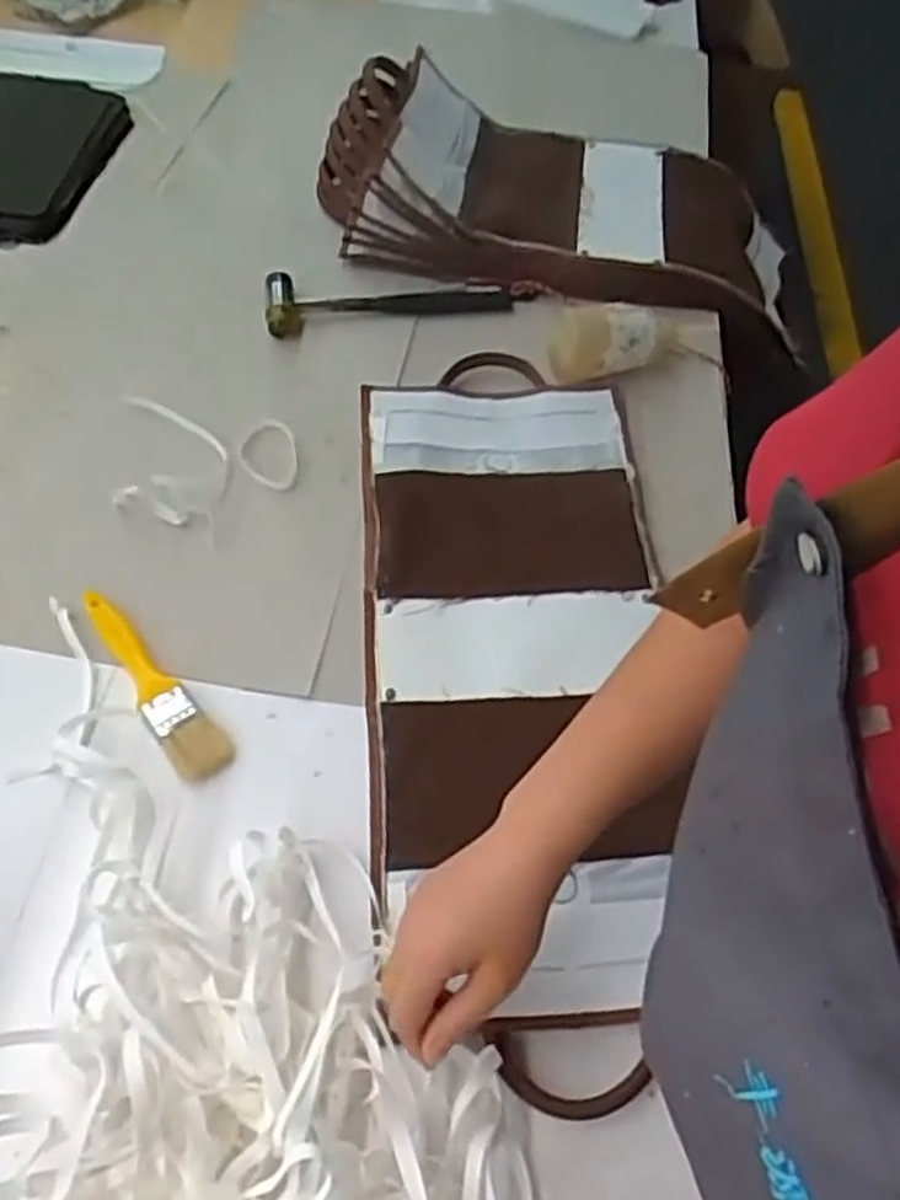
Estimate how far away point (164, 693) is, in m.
0.65
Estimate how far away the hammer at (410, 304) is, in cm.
90.7
